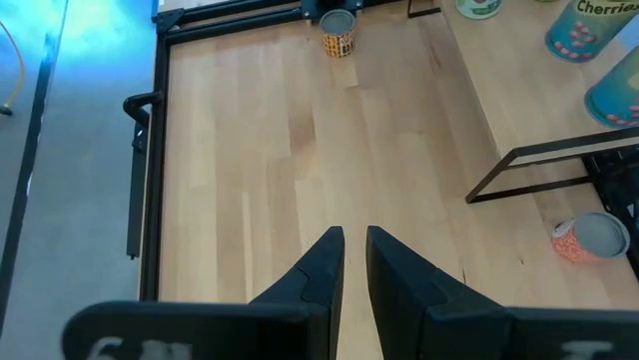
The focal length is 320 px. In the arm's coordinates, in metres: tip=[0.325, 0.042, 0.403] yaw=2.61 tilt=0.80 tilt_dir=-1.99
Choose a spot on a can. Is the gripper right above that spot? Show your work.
Can: at (591, 20)
Going straight down, the gripper lands at: (362, 314)
Error right in the image: about 0.276 m
Error up in the image: about 0.291 m
Image right, in the arm's axes = (cos(yaw), sin(yaw)) = (cos(2.61), sin(2.61)) = (-0.862, 0.507)
Image up, in the arm's axes = (-sin(yaw), cos(yaw)) = (-0.507, -0.862)
Move = error right * image right + error up * image up = 0.276 * (-0.862, 0.507) + 0.291 * (-0.507, -0.862) = (-0.385, -0.111) m
Target = tip + move = (0.325, 0.042) + (-0.385, -0.111) = (-0.060, -0.069) m
Distance to move = sqrt((-0.385)^2 + (-0.111)^2) = 0.401 m
Lined up (within 0.02 m)? 0.401 >= 0.02, so no
